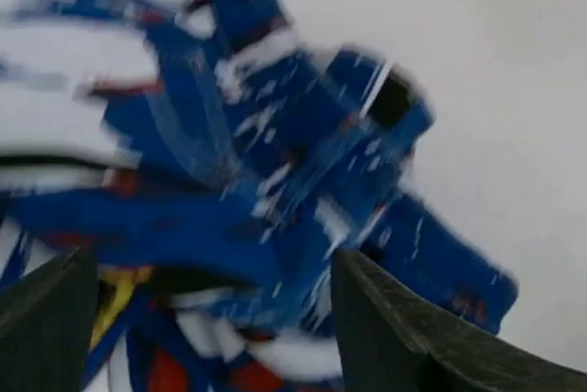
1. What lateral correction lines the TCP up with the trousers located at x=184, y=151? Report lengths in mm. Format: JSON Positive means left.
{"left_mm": 16}
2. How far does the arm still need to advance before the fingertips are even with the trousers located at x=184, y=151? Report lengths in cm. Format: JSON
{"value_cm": 10.0}
